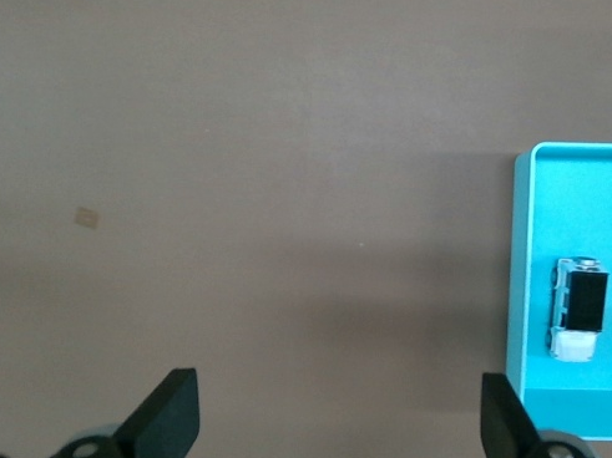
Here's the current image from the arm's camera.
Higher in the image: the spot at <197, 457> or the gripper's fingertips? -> The gripper's fingertips are higher in the image.
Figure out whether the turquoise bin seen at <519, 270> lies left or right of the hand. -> To center on the turquoise bin seen at <519, 270>, the arm must translate right.
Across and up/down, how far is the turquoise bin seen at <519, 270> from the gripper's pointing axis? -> In gripper coordinates, pointing the fingers straight at the turquoise bin seen at <519, 270> calls for a shift of 17.6 centimeters to the right and 5.3 centimeters down.
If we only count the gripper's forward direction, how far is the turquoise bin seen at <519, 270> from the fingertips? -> The axial distance from the jaws to the turquoise bin seen at <519, 270> is 37.5 centimeters.
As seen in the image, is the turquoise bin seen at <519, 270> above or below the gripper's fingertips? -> In the image, the turquoise bin seen at <519, 270> is above the gripper's fingertips.
